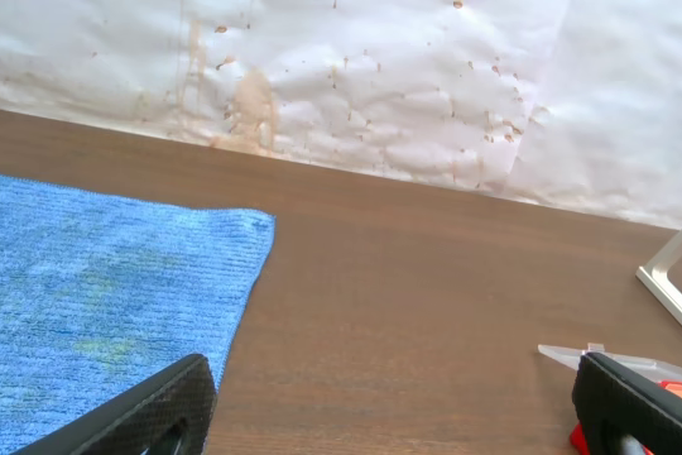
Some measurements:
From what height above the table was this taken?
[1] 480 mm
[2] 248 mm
2
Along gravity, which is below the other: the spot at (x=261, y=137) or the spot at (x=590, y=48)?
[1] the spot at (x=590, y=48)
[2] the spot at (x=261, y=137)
2
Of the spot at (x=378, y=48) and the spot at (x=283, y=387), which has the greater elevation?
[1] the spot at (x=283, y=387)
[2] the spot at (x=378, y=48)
2
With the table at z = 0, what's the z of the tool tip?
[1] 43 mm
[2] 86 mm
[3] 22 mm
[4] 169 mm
4
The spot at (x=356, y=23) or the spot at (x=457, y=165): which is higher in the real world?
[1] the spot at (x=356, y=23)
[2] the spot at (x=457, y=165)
1
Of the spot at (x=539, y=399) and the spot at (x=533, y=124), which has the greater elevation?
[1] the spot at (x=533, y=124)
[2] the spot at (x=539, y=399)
1
